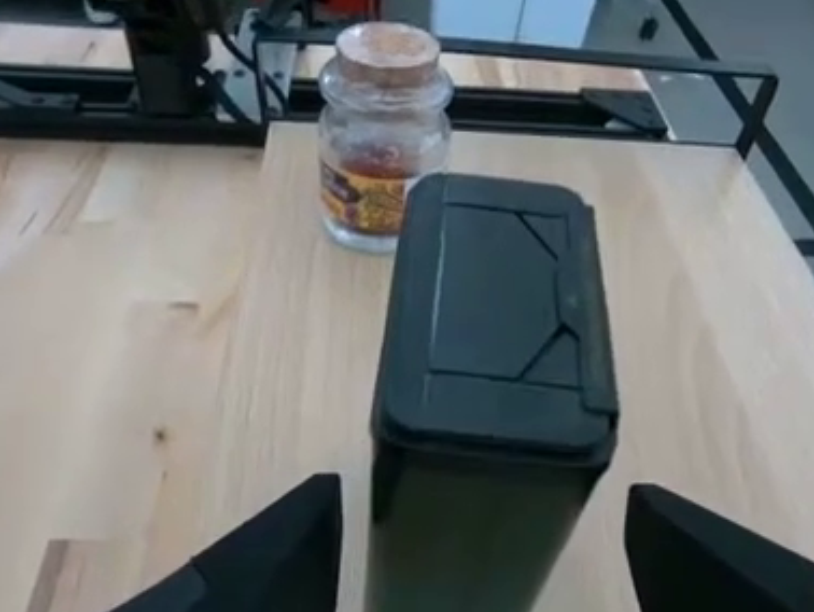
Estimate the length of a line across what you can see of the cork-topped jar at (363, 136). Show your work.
Physical size: about 4.0 cm
Edges: (317, 135), (448, 140)
Size in the image = sqrt((448 - 317)^2 + (140 - 135)^2) = 131 px
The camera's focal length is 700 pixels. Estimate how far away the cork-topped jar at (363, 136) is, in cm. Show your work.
Depth = focal length * physical size / size in the image = 700 * 4.0 / 131 = 21.4 cm
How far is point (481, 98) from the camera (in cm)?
57.4
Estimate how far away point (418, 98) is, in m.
0.199
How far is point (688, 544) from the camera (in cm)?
8.6
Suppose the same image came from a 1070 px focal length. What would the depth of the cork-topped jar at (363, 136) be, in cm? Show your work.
Depth = focal length * physical size / size in the image = 1070 * 4.0 / 131 = 32.7 cm
